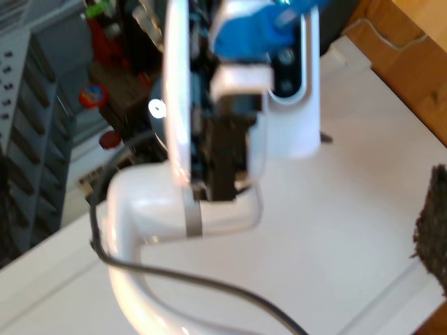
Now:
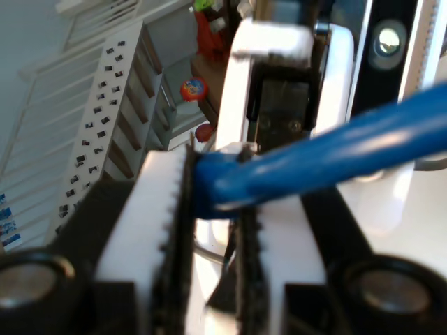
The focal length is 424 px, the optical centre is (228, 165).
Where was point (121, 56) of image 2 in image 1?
[9, 68]
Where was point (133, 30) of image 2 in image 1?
[20, 40]
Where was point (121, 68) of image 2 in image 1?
[11, 80]
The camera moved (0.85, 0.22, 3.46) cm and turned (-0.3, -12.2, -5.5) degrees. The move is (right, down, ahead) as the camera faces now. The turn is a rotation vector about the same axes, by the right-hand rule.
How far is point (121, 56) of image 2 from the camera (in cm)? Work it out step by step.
Same point in image 1: (9, 68)
Lens distortion: small
With the camera's turn undone = (9, 68) rotated by (0.3, 12.2, 5.5) degrees = (122, 58)
Shift in y = 58 - 56 = 2 px, too small to triangulate
Estimated depth ~ 314.7 cm
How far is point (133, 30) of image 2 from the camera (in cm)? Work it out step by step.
Same point in image 1: (20, 40)
Lens distortion: small
With the camera's turn undone = (20, 40) rotated by (0.3, 12.2, 5.5) degrees = (134, 33)
Shift in y = 33 - 30 = 3 px, too small to triangulate
Estimated depth ~ 319.4 cm
